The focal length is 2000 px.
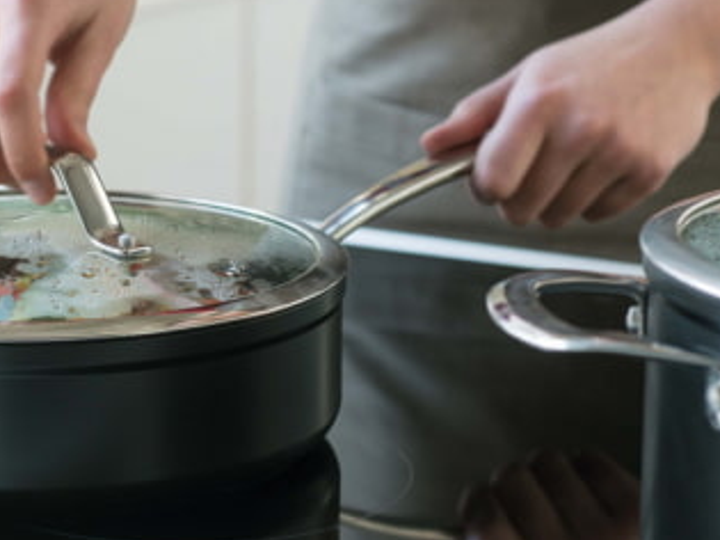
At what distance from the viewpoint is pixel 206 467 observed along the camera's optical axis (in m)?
0.73

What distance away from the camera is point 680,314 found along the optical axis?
24.4 inches

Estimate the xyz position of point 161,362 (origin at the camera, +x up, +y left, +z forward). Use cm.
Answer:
(-3, 7, 70)

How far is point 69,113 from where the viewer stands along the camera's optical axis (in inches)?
35.2

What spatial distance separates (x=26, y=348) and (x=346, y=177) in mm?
882

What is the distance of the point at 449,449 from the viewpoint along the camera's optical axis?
820 mm

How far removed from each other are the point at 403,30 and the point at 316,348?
0.79 m

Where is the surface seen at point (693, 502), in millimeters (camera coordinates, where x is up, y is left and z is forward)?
(-70, -101, 621)

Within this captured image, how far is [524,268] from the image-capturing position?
114 centimetres

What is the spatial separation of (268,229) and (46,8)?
16cm

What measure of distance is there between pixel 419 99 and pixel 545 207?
21.5 inches

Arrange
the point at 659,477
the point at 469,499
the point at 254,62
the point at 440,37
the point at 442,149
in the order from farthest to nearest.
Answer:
1. the point at 254,62
2. the point at 440,37
3. the point at 442,149
4. the point at 469,499
5. the point at 659,477

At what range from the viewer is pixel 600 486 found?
785 millimetres

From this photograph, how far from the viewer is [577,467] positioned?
2.64 feet

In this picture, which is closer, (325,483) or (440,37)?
(325,483)

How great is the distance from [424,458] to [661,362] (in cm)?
19

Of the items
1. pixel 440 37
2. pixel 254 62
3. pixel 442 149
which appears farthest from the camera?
pixel 254 62

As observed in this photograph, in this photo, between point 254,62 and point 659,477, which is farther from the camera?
point 254,62

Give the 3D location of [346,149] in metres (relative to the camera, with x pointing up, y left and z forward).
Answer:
(0.09, 0.01, 1.55)

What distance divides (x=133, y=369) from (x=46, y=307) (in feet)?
0.14

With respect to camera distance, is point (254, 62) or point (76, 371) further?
point (254, 62)

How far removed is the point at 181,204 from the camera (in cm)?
87

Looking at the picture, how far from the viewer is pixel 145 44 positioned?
237 centimetres
